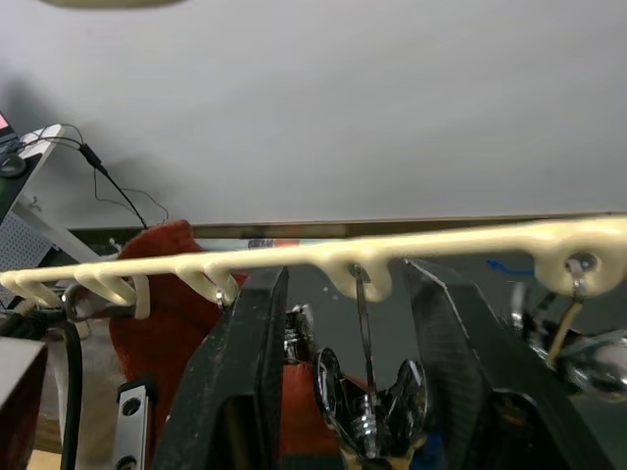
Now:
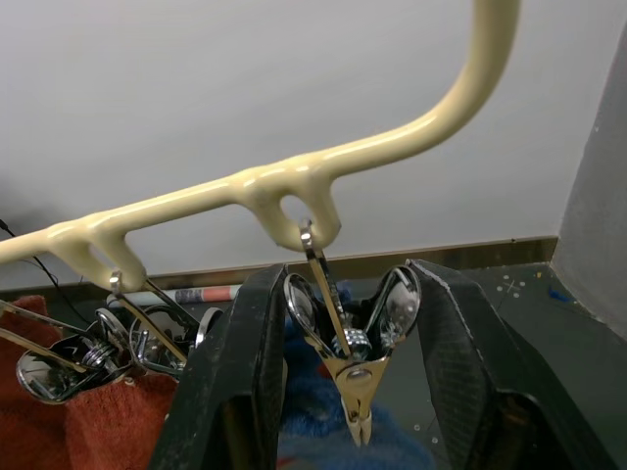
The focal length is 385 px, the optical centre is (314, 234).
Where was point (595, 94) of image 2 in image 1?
out of view
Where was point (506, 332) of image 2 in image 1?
on the gripper
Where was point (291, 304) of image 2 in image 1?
on the gripper
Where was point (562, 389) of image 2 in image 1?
on the gripper
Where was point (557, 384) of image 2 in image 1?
on the gripper
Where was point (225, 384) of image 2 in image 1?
on the gripper
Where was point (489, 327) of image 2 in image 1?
on the gripper
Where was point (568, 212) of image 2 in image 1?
out of view
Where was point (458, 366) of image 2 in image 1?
on the gripper
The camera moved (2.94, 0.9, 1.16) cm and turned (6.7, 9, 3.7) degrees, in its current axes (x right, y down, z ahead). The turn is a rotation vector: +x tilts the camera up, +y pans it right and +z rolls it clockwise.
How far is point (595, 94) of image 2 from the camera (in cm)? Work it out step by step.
In image 1: out of view, so can't triangulate
Estimated depth ~ 71.9 cm
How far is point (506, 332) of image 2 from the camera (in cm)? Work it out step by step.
In image 1: it moves with the camera, so can't triangulate
Estimated depth ~ 6.7 cm
